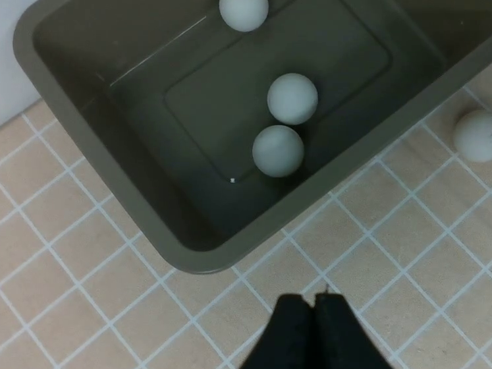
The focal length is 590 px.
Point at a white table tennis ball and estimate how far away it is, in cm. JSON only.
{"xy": [244, 2], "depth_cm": 46.2}
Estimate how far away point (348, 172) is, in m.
0.37
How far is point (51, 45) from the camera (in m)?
0.40
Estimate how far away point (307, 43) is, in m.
0.50
